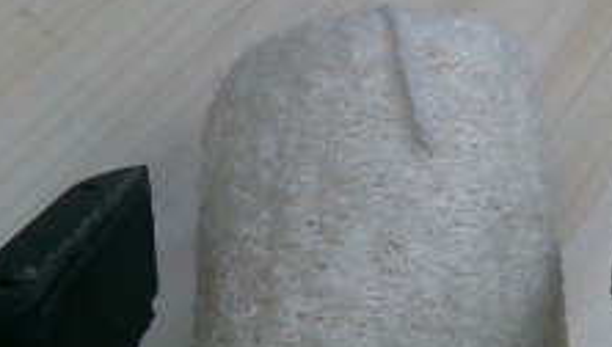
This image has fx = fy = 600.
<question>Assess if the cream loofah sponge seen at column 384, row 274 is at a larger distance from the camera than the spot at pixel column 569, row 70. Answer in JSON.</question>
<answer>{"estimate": false}</answer>
